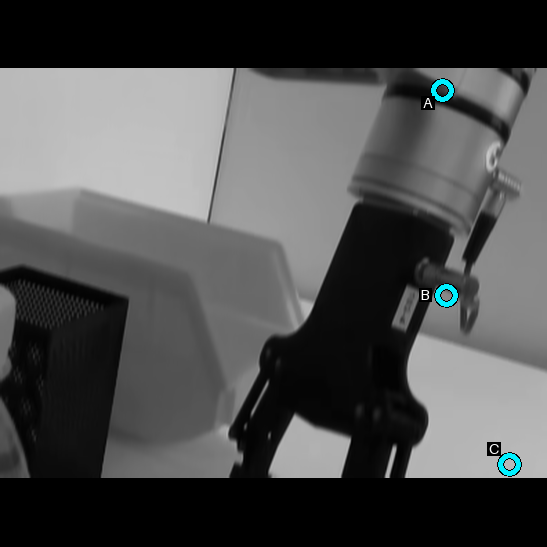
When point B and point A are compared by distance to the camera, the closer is point A.
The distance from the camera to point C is 61.8 centimetres.
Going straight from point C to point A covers 34.4 centimetres.
